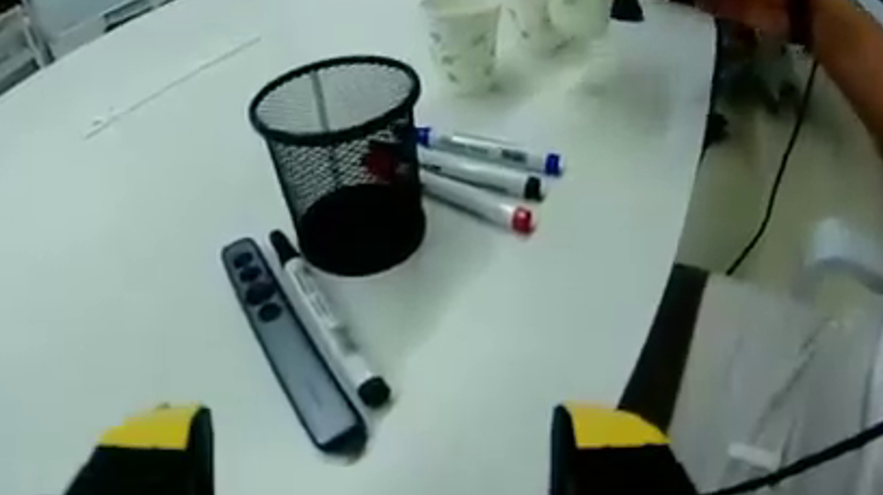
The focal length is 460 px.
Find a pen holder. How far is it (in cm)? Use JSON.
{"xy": [323, 117], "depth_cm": 27.1}
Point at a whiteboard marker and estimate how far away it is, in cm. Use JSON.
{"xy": [327, 329], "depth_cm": 21.6}
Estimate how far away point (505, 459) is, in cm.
16.6
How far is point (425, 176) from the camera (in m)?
0.303
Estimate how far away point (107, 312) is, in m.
0.260
